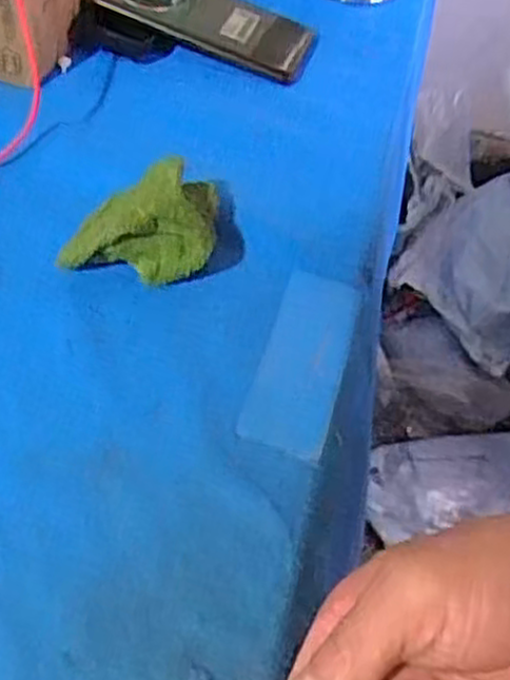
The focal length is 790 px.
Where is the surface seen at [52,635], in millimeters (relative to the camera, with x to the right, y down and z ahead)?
(-83, 119, 326)

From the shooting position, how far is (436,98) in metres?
0.973

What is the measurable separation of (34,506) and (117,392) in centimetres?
7.1

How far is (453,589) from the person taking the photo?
0.906ft

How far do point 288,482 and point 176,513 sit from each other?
53 mm

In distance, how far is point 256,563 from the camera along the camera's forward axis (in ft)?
1.139

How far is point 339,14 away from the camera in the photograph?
0.620m

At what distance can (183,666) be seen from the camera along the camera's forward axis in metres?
0.320

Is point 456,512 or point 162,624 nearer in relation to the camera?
point 162,624

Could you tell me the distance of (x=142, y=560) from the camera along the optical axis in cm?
34.8

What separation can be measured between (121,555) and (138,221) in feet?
0.547

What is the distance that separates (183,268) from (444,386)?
65.6 centimetres

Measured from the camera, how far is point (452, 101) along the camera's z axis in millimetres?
982

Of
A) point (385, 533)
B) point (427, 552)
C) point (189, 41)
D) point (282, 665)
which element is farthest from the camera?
point (385, 533)

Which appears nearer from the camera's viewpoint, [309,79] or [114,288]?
[114,288]

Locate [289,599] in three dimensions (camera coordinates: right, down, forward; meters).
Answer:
(0.013, 0.106, 0.340)

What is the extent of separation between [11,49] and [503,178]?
71.0 centimetres

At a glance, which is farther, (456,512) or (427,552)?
(456,512)

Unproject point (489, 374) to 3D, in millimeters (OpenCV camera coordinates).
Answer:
(305, 43, 1080)

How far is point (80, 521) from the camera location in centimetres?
35.7

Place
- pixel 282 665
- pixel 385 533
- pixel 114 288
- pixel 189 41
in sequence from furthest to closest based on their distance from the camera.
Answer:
pixel 385 533
pixel 189 41
pixel 114 288
pixel 282 665

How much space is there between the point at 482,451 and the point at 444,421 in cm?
6.1

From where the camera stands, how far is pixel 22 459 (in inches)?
14.75
